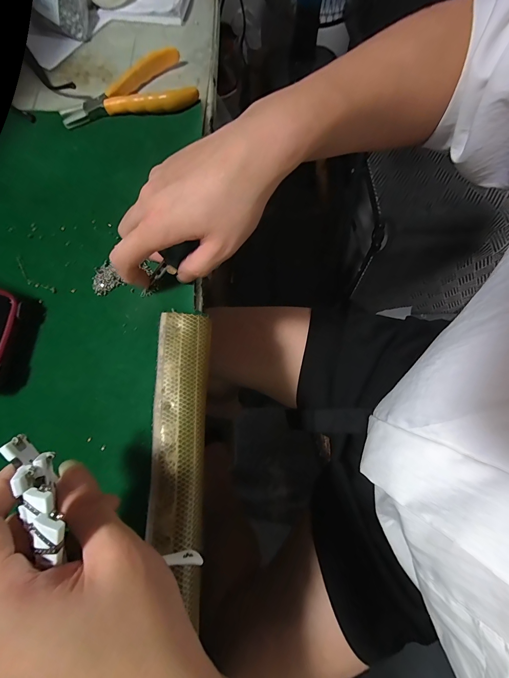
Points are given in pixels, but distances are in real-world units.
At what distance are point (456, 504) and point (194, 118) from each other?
39.3cm

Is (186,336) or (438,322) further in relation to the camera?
(438,322)

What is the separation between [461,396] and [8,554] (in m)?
0.238

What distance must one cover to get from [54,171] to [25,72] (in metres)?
0.160

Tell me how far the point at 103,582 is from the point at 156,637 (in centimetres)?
3.1

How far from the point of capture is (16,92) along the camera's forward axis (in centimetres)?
33.8

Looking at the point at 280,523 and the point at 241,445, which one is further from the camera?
the point at 241,445

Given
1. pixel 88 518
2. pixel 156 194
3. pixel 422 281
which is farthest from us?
pixel 422 281

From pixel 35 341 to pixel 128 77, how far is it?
303mm

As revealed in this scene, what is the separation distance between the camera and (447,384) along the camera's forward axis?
184mm

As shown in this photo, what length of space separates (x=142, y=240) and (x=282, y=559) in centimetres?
50.0

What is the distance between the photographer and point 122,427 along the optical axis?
231mm

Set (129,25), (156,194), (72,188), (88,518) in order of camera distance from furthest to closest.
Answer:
(129,25) → (72,188) → (156,194) → (88,518)

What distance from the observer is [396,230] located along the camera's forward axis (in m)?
0.752

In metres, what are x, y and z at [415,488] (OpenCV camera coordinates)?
(0.101, 0.094, 0.186)

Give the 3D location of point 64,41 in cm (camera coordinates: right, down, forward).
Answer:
(-23.2, -36.4, 36.3)

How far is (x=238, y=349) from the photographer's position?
0.410 m

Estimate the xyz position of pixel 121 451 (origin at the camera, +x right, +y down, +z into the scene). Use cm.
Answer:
(-10.1, 8.5, 22.5)

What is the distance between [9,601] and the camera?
0.110 m

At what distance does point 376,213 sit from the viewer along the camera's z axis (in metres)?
0.755

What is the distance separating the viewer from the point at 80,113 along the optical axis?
31.5 cm

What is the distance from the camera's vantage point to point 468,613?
161mm

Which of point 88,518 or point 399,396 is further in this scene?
point 399,396
